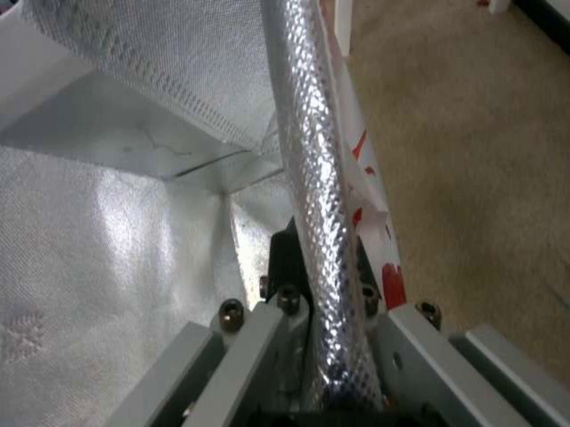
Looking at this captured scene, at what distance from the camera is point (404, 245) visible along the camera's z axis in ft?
1.970

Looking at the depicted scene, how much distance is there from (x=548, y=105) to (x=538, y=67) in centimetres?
11.5

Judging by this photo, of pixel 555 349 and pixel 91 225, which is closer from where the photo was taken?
pixel 91 225

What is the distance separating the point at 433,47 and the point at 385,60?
0.491 ft

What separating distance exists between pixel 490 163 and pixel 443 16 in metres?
0.474

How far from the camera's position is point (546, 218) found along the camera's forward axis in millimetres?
590

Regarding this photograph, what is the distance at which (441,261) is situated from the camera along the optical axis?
1.894ft

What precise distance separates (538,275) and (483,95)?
39.4 cm

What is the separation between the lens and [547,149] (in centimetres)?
65.9

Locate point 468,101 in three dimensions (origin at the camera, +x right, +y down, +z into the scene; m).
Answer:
(0.482, -0.229, 0.758)

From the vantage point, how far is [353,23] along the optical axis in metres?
0.983

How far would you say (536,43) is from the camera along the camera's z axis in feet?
2.652

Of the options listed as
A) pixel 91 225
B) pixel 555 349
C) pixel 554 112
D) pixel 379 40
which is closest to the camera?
pixel 91 225

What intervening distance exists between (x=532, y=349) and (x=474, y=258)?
14.4 cm

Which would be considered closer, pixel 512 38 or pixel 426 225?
pixel 426 225

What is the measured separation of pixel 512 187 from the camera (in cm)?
63.2

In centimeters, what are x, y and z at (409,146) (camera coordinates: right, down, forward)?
(30.8, -13.1, 71.9)

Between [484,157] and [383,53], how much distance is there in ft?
1.279

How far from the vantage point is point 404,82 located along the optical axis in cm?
82.6

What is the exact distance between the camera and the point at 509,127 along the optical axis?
2.303 ft

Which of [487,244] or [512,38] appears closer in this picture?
[487,244]

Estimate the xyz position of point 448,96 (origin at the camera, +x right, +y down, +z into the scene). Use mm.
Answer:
(439, -242, 775)

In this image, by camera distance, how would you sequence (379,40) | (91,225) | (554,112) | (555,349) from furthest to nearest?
1. (379,40)
2. (554,112)
3. (555,349)
4. (91,225)
